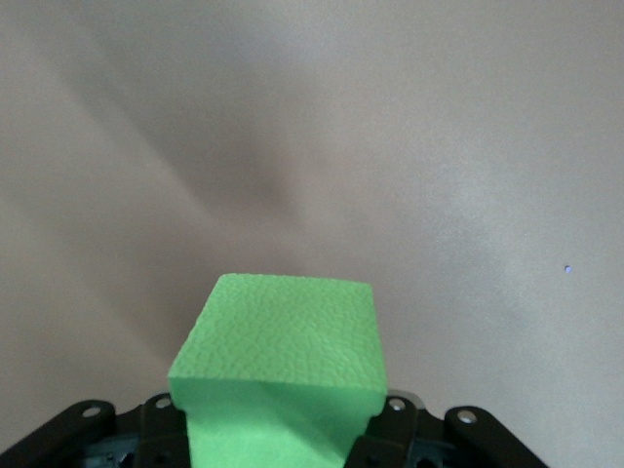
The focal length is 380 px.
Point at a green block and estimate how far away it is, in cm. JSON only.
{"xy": [278, 384], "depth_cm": 10.3}
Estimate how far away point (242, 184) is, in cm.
25.8
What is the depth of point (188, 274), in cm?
29.2
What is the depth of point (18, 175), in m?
0.269
